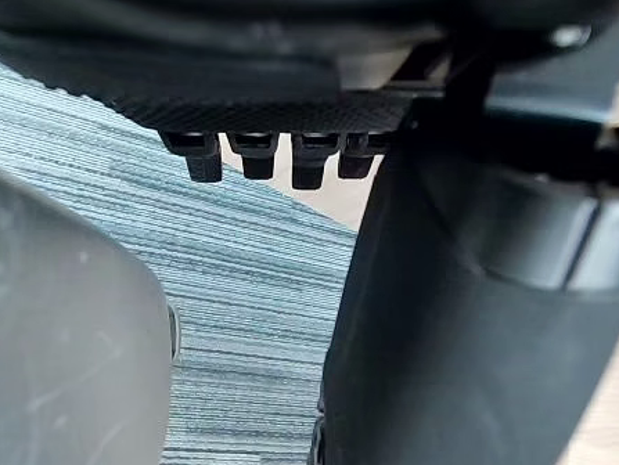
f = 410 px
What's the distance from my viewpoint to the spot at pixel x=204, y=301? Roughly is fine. About 20 in.
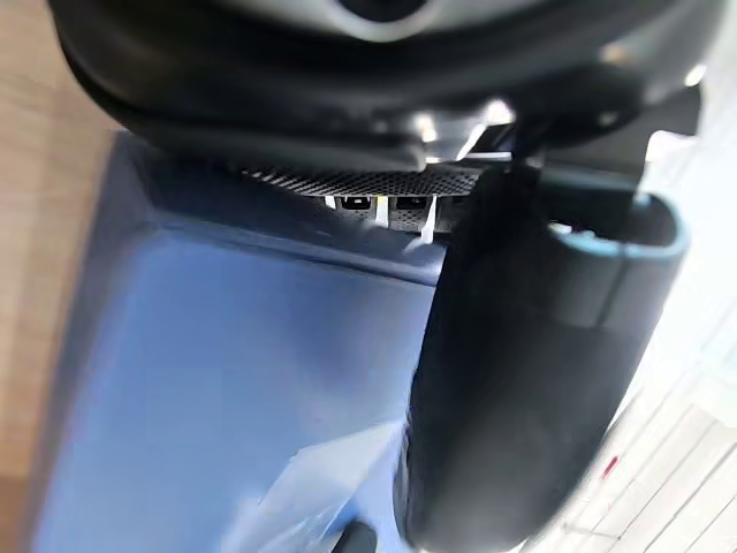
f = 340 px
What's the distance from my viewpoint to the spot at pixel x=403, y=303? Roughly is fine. About 3 in.
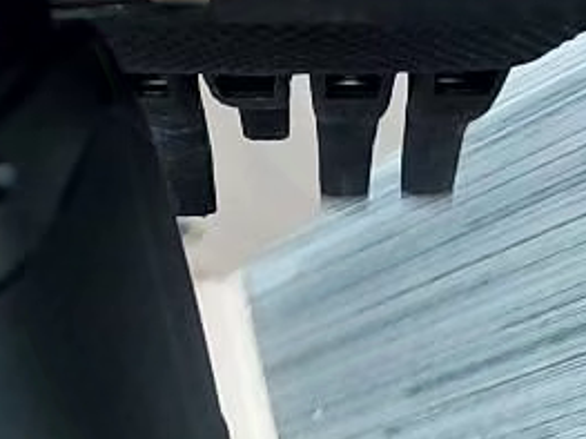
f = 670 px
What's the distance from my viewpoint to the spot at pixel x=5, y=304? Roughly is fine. About 2 in.
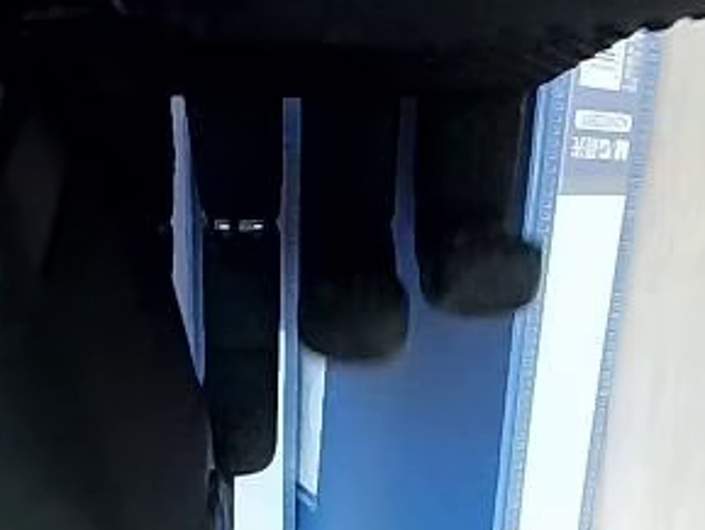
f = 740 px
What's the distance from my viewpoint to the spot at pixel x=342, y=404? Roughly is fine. About 6 in.
